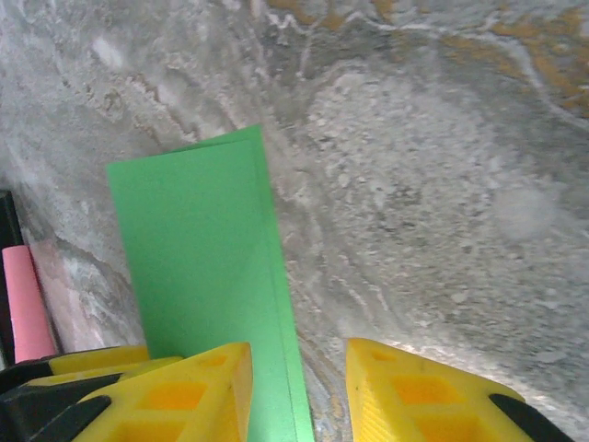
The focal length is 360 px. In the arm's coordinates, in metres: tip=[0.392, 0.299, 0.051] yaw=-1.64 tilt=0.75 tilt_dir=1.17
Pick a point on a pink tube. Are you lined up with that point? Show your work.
Pink tube: pixel (27, 305)
Spot straight below the gripper: (363, 314)
Offset right in the image ≈ -0.382 m
Offset up in the image ≈ -0.106 m (measured parallel to the ground, though from here the point appears above the landing spot)
Image right, in the arm's axes = (cos(yaw), sin(yaw)) = (cos(-1.64), sin(-1.64)) = (-0.069, -0.998)
Image up, in the arm's axes = (-sin(yaw), cos(yaw)) = (0.998, -0.069)
Move = offset right · image right + offset up · image up = -0.382 · (-0.069, -0.998) + (-0.106) · (0.998, -0.069) = (-0.079, 0.389) m
Target = tip + move = (0.392, 0.299) + (-0.079, 0.389) = (0.313, 0.688) m
Length of the move = √((-0.079)² + 0.389²) = 0.397 m
Lined up (within 0.02 m)? 0.397 ≥ 0.02, so no
